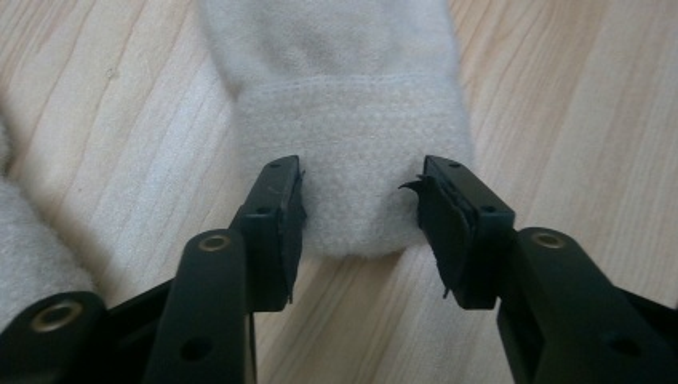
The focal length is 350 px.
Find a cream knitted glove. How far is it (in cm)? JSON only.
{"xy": [338, 68], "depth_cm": 11.5}
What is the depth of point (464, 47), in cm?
13.4
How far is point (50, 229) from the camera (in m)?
0.104
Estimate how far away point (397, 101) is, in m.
0.113
